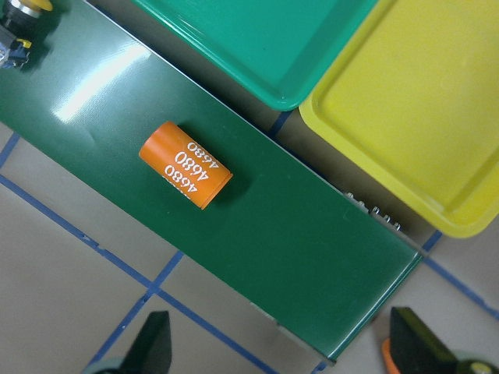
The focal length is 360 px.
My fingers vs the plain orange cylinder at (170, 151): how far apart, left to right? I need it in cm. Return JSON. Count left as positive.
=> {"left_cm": 8.8}
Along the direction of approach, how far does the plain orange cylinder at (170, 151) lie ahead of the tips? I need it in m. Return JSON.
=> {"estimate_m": 0.186}
